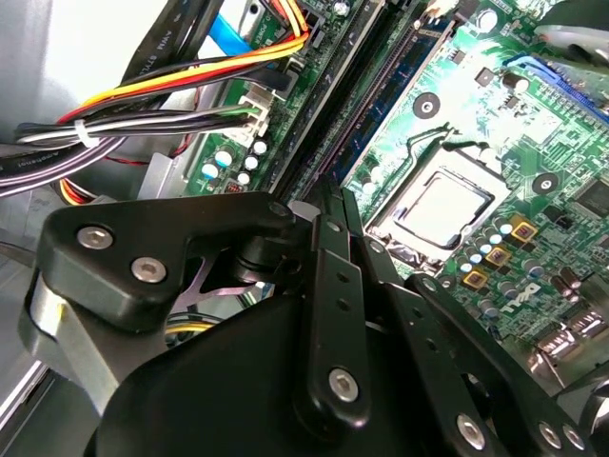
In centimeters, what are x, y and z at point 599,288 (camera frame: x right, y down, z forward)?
(17.0, 3.6, 21.3)

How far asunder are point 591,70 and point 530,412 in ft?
0.345

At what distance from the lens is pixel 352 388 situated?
64 millimetres

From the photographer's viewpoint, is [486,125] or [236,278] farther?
[486,125]

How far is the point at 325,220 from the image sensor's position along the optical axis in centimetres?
12.1

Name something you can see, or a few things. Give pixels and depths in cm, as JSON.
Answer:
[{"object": "CPU socket", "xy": [446, 202], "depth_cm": 18.8}]

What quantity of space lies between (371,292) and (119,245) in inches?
2.62

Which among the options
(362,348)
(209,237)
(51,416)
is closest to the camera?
(362,348)

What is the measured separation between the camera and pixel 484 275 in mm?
209

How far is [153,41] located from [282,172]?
0.074 m

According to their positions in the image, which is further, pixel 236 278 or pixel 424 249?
pixel 424 249

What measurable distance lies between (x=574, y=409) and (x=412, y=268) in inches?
4.10

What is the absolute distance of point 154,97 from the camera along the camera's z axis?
124mm

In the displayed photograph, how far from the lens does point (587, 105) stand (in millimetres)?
159

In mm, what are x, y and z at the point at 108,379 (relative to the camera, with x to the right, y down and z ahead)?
(-33, 26, 63)

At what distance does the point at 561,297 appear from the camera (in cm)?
22.5

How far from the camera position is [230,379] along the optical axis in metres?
0.063

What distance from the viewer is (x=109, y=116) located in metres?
0.122
